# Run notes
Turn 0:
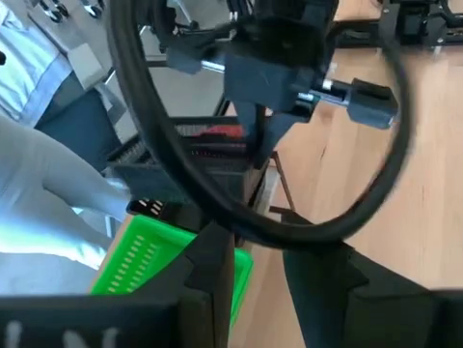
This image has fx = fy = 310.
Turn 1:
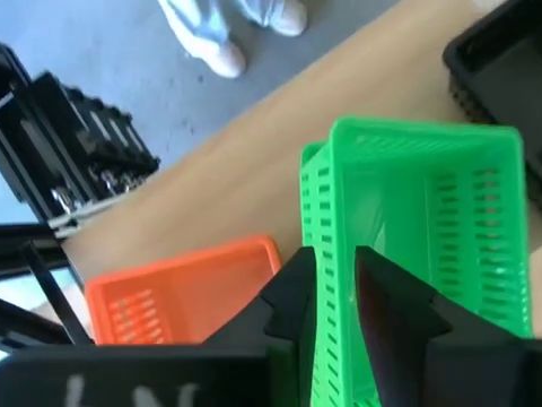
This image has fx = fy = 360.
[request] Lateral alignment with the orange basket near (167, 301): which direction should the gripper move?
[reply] left
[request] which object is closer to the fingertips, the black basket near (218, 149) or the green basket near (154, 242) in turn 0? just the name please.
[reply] the black basket
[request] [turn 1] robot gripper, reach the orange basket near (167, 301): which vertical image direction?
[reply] down
